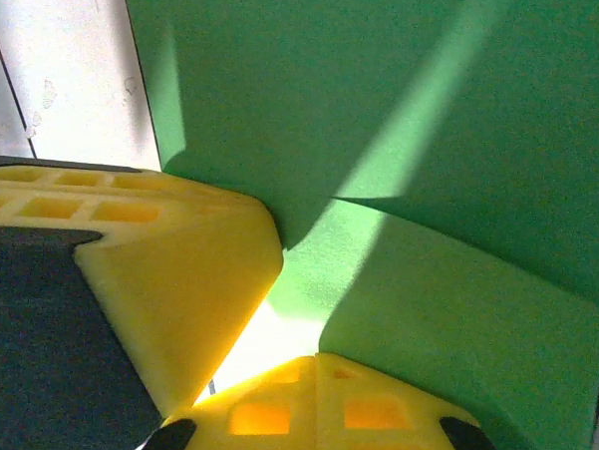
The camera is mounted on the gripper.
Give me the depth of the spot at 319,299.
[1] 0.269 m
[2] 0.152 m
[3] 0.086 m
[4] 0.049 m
3

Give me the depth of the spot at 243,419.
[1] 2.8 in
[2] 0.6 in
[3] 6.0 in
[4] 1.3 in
1

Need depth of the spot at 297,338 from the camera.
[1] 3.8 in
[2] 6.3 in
1

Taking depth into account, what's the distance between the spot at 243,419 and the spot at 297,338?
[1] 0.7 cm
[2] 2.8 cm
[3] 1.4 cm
2

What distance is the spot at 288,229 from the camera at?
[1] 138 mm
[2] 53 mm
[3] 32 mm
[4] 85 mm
4

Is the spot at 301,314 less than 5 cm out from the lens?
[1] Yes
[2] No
2

